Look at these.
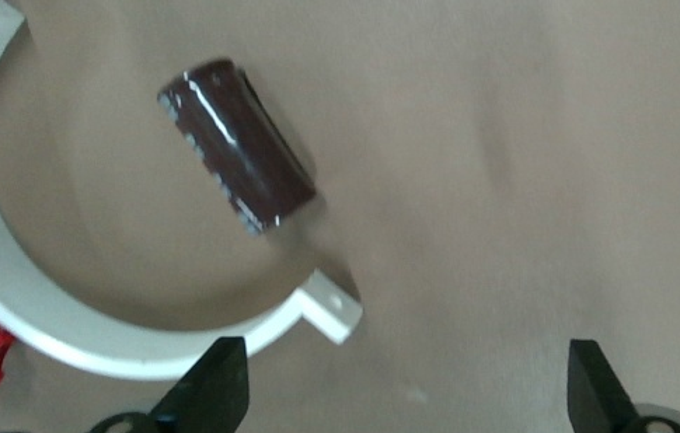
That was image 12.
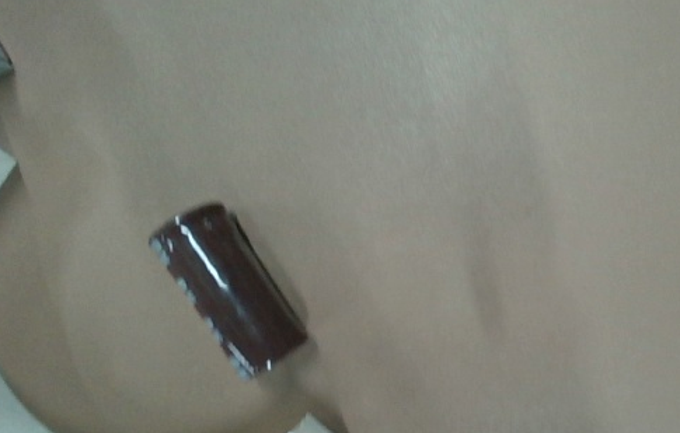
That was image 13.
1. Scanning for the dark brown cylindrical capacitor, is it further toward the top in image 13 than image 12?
no
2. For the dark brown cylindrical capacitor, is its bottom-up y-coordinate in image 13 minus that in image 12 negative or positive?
negative
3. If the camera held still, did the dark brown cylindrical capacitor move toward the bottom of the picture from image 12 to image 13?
yes
